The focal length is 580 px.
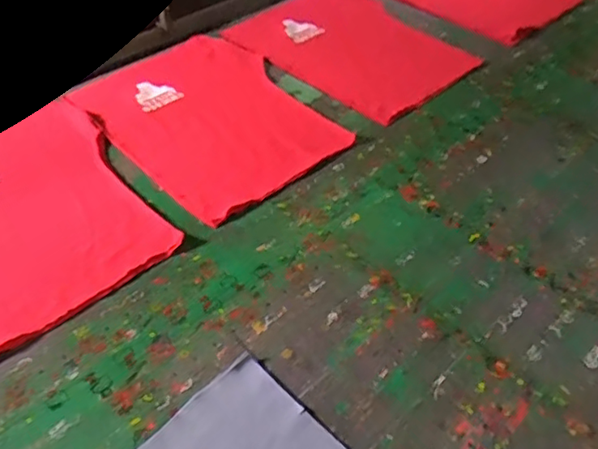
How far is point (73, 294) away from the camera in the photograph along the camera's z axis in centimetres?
74.7

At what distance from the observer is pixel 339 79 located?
3.615 ft

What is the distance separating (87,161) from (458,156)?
1.936ft

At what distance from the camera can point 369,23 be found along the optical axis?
1.189 meters

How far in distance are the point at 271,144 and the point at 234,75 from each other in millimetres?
214

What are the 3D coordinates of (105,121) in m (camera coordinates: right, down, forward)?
(-0.330, -0.177, 0.995)

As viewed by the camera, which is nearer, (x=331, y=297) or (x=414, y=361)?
(x=414, y=361)

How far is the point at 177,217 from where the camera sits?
2.755 feet

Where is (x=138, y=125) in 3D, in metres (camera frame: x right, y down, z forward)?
(-0.274, -0.169, 0.992)

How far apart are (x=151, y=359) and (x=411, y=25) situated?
2.899ft

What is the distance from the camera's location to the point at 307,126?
0.979m

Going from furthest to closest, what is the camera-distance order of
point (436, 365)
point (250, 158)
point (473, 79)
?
point (473, 79)
point (250, 158)
point (436, 365)

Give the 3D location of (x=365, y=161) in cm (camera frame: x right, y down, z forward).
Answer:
(10.6, -10.1, 93.2)

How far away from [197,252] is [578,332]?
19.52 inches

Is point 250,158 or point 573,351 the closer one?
point 573,351

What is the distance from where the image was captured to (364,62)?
43.63 inches

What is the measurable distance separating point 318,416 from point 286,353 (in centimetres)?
8.6

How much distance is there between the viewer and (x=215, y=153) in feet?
3.102

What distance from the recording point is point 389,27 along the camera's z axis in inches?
46.46

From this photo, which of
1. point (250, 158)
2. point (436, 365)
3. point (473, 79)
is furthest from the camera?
point (473, 79)

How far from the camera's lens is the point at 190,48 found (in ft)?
3.735

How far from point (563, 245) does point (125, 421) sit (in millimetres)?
605

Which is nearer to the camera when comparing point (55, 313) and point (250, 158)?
point (55, 313)
